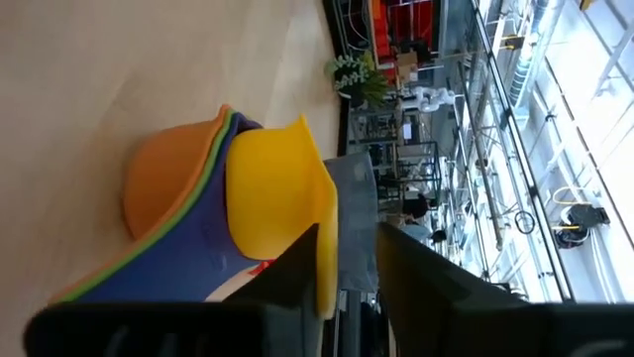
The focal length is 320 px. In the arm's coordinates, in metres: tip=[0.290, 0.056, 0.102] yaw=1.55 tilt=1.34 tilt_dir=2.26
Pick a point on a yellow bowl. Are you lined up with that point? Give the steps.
Yellow bowl: at (280, 184)
Where the gripper would land if lowered straight down: (210, 240)
Gap right in the picture: about 0.010 m
Gap up in the picture: about 0.024 m
Picture right, in the arm's axes = (cos(yaw), sin(yaw)) = (cos(1.55), sin(1.55)) = (0.021, 1.000)
Picture up, in the arm's axes = (-sin(yaw), cos(yaw)) = (-1.000, 0.021)
Move = gap right * picture right + gap up * picture up = 0.010 * (0.021, 1.000) + 0.024 * (-1.000, 0.021) = (-0.024, 0.011) m
New position = tip + move = (0.290, 0.056) + (-0.024, 0.011) = (0.266, 0.067) m
Distance to move = sqrt((-0.024)^2 + 0.011^2) = 0.026 m
Lined up (within 0.02 m)? 0.026 >= 0.02, so no
